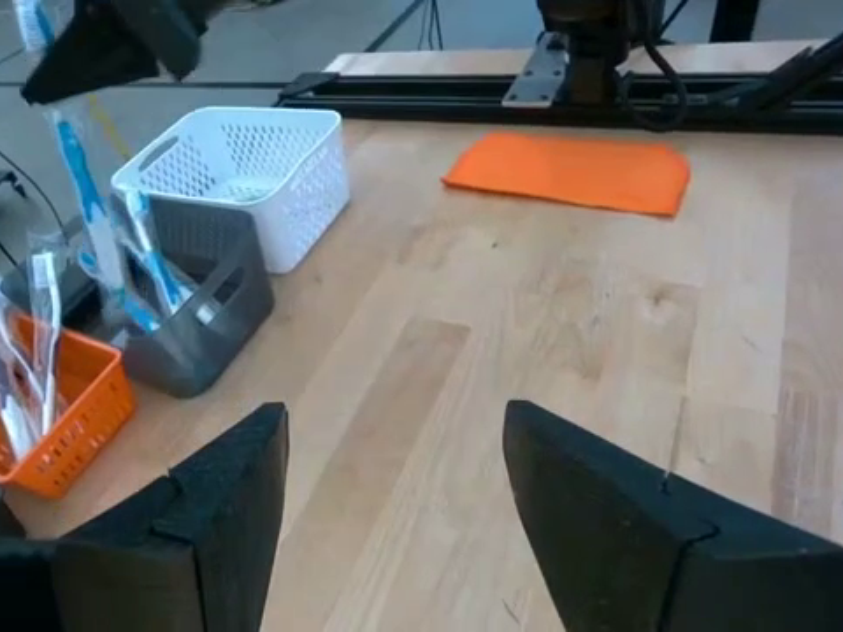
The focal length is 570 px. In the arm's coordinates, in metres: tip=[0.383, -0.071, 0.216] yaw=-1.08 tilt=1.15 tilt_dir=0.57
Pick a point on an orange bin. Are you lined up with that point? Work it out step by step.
Orange bin: at (20, 395)
Going straight down, the gripper lands: below the image
Error right in the image ≈ -0.283 m
Error up in the image ≈ 0.193 m
Image right, in the arm's axes = (cos(yaw), sin(yaw)) = (cos(-1.08), sin(-1.08)) = (0.471, -0.882)
Image up, in the arm's axes = (-sin(yaw), cos(yaw)) = (0.882, 0.471)
Move = error right * image right + error up * image up = -0.283 * (0.471, -0.882) + 0.193 * (0.882, 0.471) = (0.037, 0.341) m
Goal = tip + move = (0.383, -0.071) + (0.037, 0.341) = (0.420, 0.270) m
Distance to move = sqrt(0.037^2 + 0.341^2) = 0.343 m
Lined up (within 0.02 m)? 0.343 >= 0.02, so no
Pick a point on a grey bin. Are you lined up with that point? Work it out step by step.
Grey bin: at (195, 316)
Going straight down, the gripper lands: below the image
Error right in the image ≈ -0.144 m
Error up in the image ≈ 0.223 m
Image right, in the arm's axes = (cos(yaw), sin(yaw)) = (cos(-1.08), sin(-1.08)) = (0.471, -0.882)
Image up, in the arm's axes = (-sin(yaw), cos(yaw)) = (0.882, 0.471)
Move = error right * image right + error up * image up = -0.144 * (0.471, -0.882) + 0.223 * (0.882, 0.471) = (0.129, 0.232) m
Goal = tip + move = (0.383, -0.071) + (0.129, 0.232) = (0.512, 0.161) m
Distance to move = sqrt(0.129^2 + 0.232^2) = 0.265 m
Lined up (within 0.02 m)? 0.265 >= 0.02, so no
